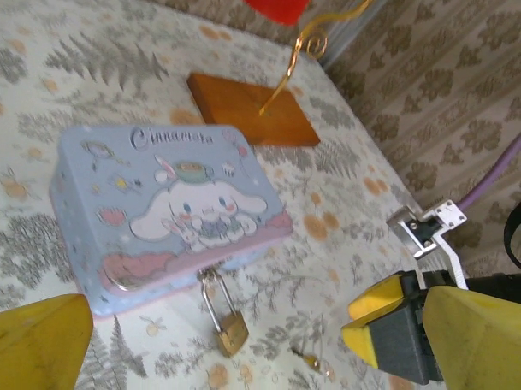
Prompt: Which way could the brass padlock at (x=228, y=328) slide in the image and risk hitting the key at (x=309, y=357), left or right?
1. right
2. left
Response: 1.

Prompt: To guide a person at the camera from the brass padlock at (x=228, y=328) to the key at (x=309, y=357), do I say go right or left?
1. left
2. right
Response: 2.

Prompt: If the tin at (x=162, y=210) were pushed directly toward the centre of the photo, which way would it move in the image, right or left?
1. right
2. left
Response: 1.

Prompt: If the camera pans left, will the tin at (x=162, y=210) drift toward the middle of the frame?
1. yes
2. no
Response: 1.

